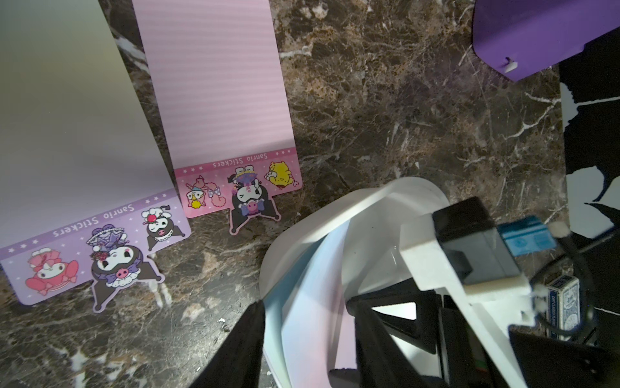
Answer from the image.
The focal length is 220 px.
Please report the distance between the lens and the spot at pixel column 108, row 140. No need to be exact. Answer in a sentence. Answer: The spot at pixel column 108, row 140 has a depth from the camera of 140 mm.
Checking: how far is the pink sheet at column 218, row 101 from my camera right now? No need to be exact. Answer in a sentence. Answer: Looking through the camera, the pink sheet at column 218, row 101 is about 164 mm away.
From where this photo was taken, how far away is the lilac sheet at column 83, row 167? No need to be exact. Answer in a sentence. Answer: The camera is separated from the lilac sheet at column 83, row 167 by 135 mm.
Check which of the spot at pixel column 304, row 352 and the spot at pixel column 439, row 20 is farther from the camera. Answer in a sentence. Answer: Looking at the spot at pixel column 304, row 352 and the spot at pixel column 439, row 20, the one further back is the spot at pixel column 439, row 20.
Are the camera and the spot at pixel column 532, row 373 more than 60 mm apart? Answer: yes
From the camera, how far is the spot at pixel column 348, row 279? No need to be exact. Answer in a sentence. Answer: The z-distance from the camera to the spot at pixel column 348, row 279 is 207 mm.
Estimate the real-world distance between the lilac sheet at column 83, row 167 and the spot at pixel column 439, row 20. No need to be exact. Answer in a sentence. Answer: The actual distance between the lilac sheet at column 83, row 167 and the spot at pixel column 439, row 20 is close to 361 mm.
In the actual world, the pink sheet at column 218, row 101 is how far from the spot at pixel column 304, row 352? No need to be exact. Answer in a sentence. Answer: Between the pink sheet at column 218, row 101 and the spot at pixel column 304, row 352, the distance is 179 mm.
